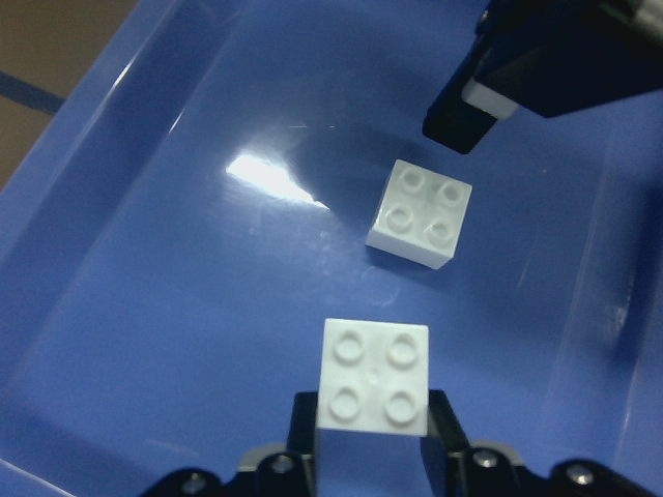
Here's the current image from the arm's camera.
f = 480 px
Using depth, how far is the surface at (141, 115) from the surface at (77, 418)? [m] Just the number.
Answer:
0.118
Let me know the depth of the surface at (329, 446). [m] Just the number.
Answer:
0.176
What is the depth value of the surface at (141, 115)? [m] Just the number.
Answer:
0.195
What is the depth value of the surface at (218, 200)? [m] Just the number.
Answer:
0.200
The surface at (61, 281) closer than 0.41 m to the lens? Answer yes or no.
Answer:
Yes.
